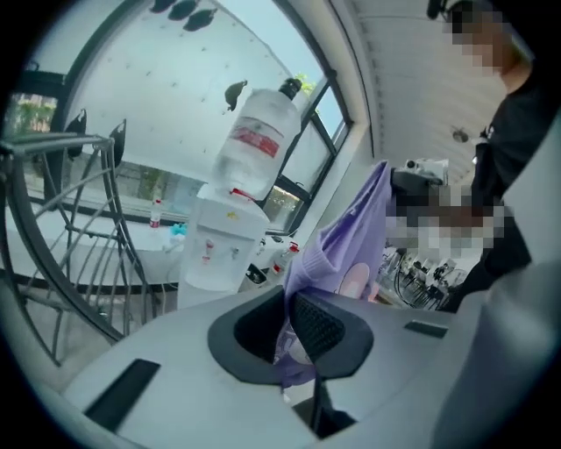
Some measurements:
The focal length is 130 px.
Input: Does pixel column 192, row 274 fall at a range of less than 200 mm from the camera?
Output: No
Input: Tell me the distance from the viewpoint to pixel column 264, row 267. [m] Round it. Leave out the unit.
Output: 1.41
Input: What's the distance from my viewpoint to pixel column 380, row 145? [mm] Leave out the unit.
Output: 1997
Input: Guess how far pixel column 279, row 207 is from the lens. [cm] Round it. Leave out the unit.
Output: 165
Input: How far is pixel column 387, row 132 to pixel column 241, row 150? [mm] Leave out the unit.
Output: 2648
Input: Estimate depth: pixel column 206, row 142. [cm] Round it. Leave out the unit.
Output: 76
